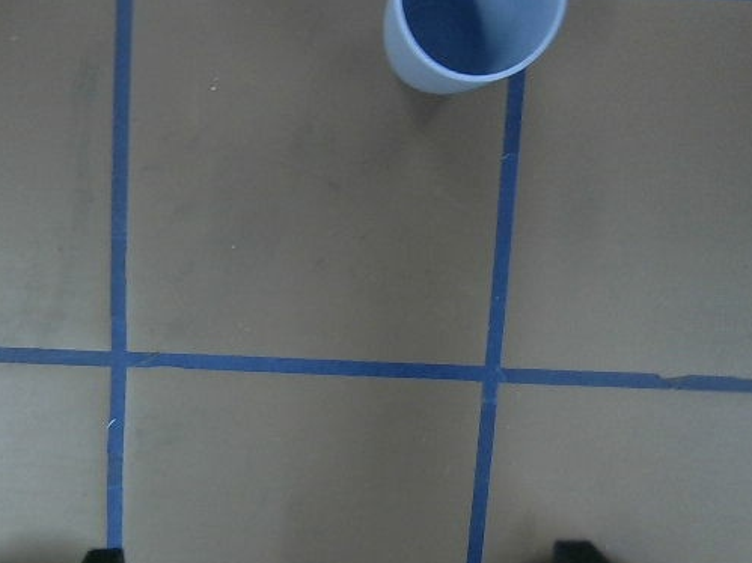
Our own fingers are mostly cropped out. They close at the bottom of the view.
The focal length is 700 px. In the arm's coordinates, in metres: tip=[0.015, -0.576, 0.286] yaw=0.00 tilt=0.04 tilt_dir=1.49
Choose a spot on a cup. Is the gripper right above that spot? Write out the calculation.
Cup: at (472, 14)
Where the gripper would land: (302, 369)
Offset right in the picture ≈ 0.101 m
Offset up in the picture ≈ 0.206 m
Picture right, in the arm's axes = (cos(yaw), sin(yaw)) = (cos(0.00), sin(0.00)) = (1.000, 0.000)
Picture up, in the arm's axes = (-sin(yaw), cos(yaw)) = (0.000, 1.000)
Move = offset right × picture right + offset up × picture up = 0.101 × (1.000, 0.000) + 0.206 × (0.000, 1.000) = (0.101, 0.206) m
Target = tip + move = (0.015, -0.576) + (0.101, 0.206) = (0.116, -0.370) m
Length of the move = √(0.101² + 0.206²) = 0.229 m
Lined up (within 0.02 m)? 0.229 ≥ 0.02, so no
